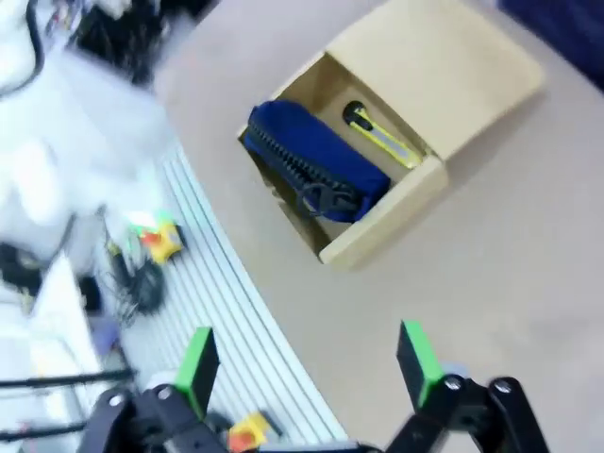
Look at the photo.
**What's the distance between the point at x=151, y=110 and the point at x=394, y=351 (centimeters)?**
191.1 centimeters

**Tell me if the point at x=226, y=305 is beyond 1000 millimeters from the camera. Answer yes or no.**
No

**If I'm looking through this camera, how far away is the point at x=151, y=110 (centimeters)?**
179.1 centimeters

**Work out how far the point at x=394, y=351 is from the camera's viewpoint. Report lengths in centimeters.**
42.1 centimeters

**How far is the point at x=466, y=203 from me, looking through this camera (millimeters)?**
402 millimeters

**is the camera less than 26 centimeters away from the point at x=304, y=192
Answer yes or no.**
No

